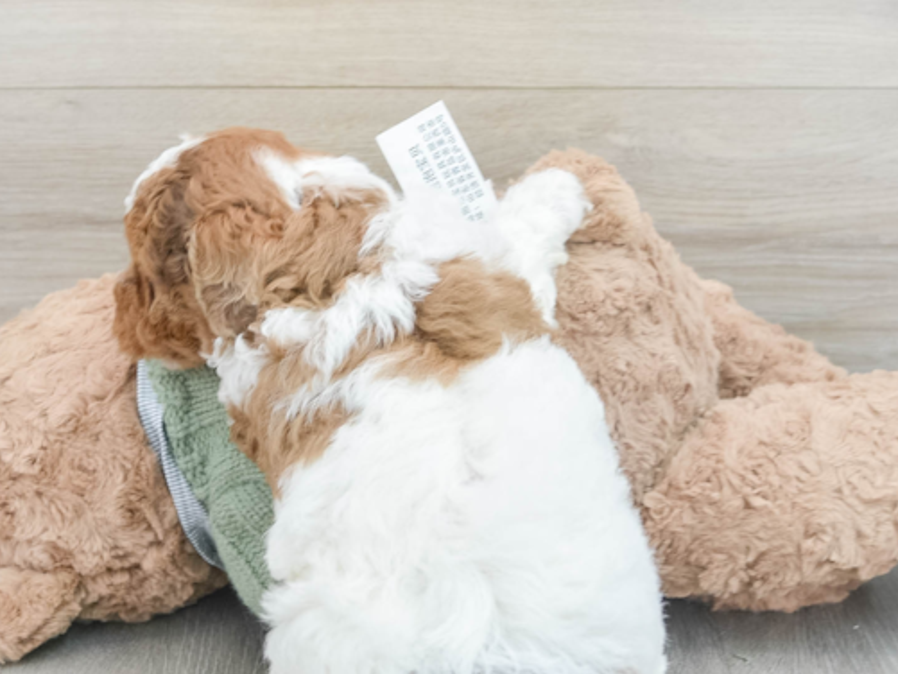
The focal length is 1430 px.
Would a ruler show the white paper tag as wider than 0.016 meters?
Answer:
yes
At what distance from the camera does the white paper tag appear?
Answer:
approximately 0.512 meters
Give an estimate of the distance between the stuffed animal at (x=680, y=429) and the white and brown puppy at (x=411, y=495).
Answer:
approximately 0.158 meters
